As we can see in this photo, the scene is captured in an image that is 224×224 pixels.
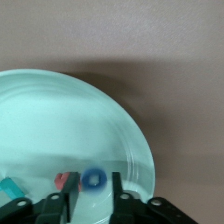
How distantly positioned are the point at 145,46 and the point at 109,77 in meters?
0.038

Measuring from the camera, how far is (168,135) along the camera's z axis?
171 mm

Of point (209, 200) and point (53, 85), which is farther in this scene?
point (209, 200)

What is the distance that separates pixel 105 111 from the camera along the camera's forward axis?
15.2cm

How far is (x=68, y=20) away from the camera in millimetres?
141

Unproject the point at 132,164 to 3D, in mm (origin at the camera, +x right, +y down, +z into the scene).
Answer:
(19, 49, 168)

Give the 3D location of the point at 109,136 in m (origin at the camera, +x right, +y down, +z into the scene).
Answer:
(-0.002, 0.023, 0.165)

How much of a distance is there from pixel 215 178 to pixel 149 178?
7.7 centimetres

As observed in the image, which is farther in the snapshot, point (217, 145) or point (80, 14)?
point (217, 145)

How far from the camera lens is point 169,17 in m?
0.140

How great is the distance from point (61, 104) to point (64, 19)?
0.068m

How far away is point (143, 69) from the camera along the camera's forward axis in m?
0.152

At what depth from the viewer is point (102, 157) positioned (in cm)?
17.3

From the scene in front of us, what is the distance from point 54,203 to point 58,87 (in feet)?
0.283

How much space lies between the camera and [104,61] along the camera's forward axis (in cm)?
15.1

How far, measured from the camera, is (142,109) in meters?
0.163

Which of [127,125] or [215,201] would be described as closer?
[127,125]
